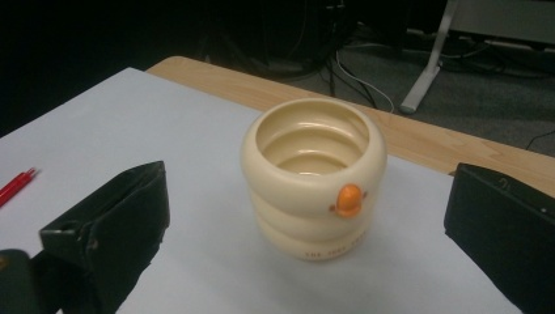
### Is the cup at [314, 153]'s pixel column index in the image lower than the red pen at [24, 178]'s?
No.

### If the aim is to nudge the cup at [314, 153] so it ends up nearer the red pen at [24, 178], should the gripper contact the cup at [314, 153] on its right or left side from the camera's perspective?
Right.

